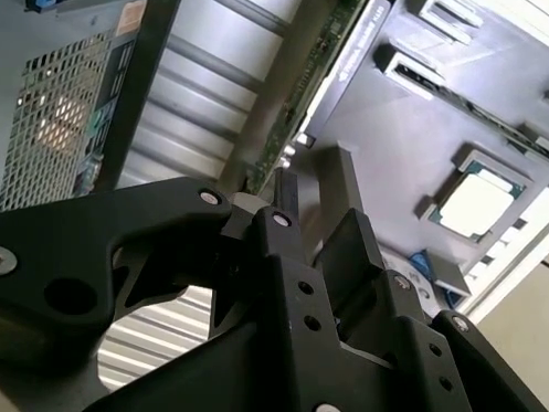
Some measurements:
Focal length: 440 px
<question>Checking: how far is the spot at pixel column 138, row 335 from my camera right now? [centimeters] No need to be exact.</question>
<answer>41cm</answer>
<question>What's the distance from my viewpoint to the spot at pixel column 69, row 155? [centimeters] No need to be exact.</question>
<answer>24cm</answer>
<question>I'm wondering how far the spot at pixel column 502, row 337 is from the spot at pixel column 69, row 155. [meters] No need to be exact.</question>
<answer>1.68m</answer>
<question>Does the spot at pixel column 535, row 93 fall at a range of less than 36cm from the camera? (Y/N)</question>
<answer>Y</answer>
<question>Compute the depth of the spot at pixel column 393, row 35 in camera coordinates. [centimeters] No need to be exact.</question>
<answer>27cm</answer>
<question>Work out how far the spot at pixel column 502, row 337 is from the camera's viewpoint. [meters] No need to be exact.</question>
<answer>1.53m</answer>
